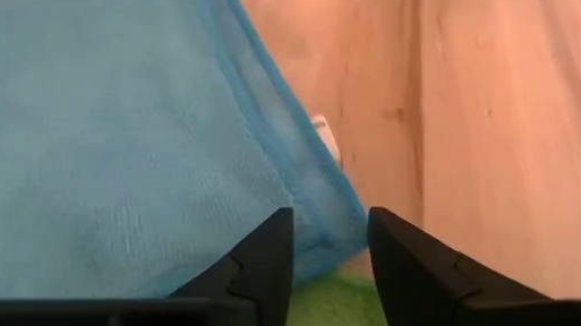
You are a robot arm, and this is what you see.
- depth order the spot at pixel x=295, y=114 vs the spot at pixel x=292, y=310 - farther: the spot at pixel x=295, y=114
- measured distance the spot at pixel x=295, y=114 to the spot at pixel x=359, y=144: 0.03 m
- the spot at pixel x=517, y=26 vs the spot at pixel x=19, y=70 nearer: the spot at pixel x=19, y=70
- camera range to the spot at pixel x=178, y=265: 0.11 m
- the spot at pixel x=365, y=93 z-depth: 0.16 m
- the spot at pixel x=359, y=144 camera range: 0.14 m
